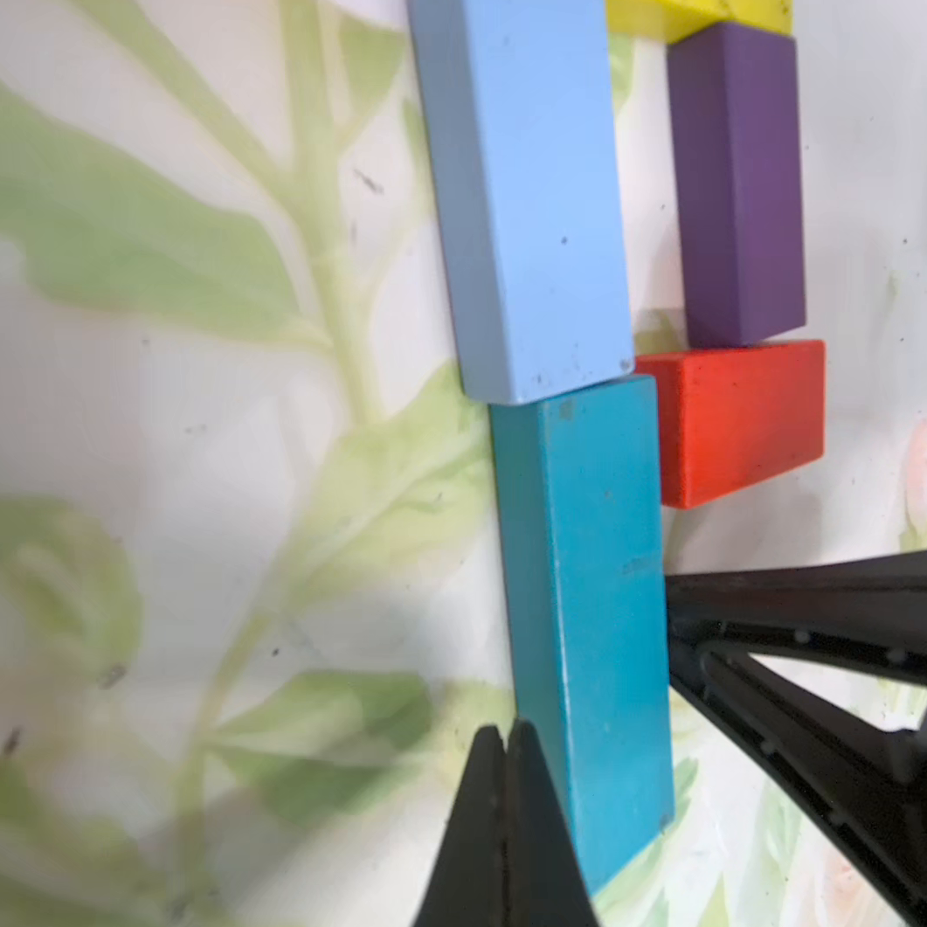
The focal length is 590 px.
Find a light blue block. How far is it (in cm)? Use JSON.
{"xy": [508, 17], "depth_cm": 8.6}
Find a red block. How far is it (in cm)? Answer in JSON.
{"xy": [742, 403], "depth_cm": 12.9}
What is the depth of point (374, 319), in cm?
9.1
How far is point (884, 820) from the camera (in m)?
0.12
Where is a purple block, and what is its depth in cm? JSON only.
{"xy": [730, 64], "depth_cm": 11.8}
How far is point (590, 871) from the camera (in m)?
0.11
